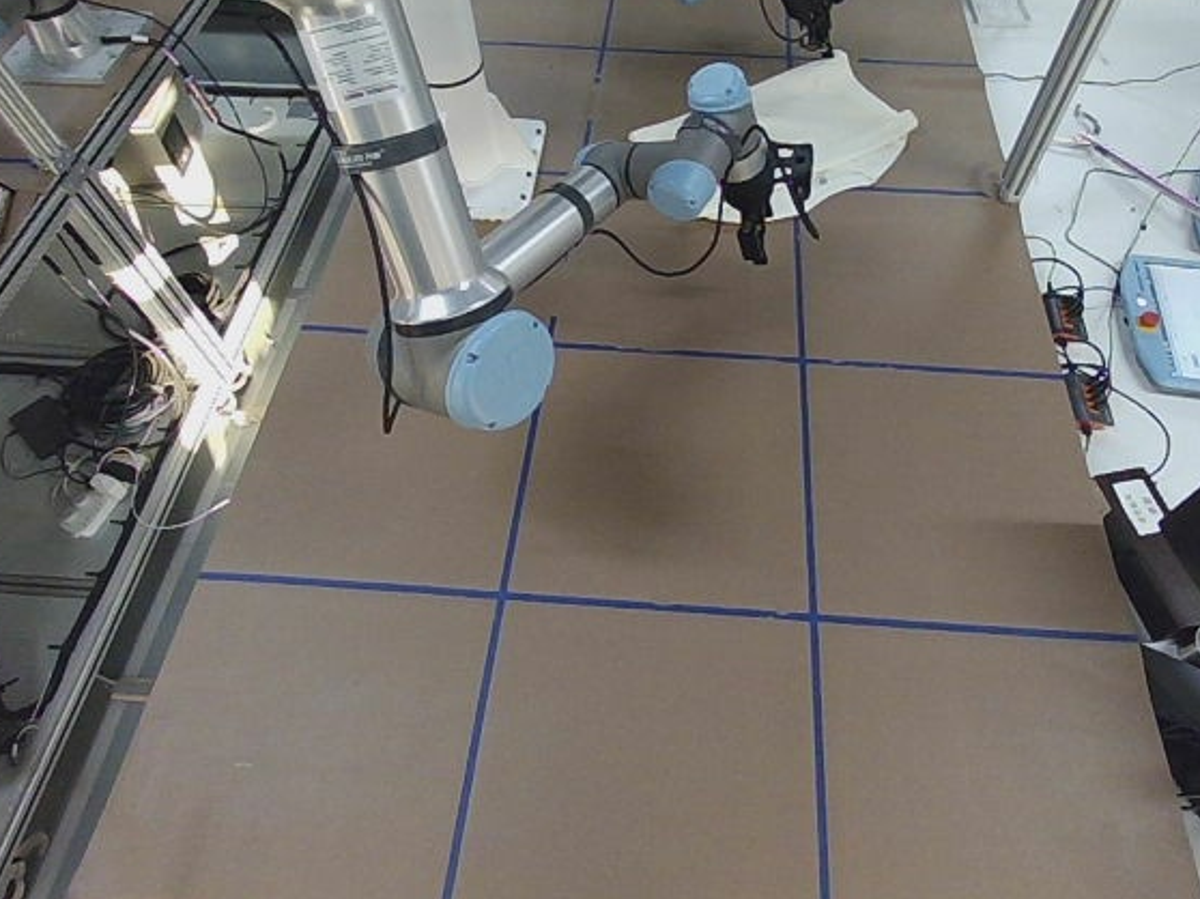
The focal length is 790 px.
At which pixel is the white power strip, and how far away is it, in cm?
(104, 495), 185.3 cm
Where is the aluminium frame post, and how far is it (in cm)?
(1091, 16), 113.9 cm
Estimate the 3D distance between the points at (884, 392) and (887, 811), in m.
0.57
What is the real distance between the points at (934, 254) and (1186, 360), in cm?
44.7
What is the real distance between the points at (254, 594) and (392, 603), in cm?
18.0
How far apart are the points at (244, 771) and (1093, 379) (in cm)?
130.9
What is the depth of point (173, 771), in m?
0.90
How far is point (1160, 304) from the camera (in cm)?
140.0
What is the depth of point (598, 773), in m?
0.90
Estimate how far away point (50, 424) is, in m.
1.98
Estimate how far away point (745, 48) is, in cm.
171.1
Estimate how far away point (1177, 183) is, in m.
1.61
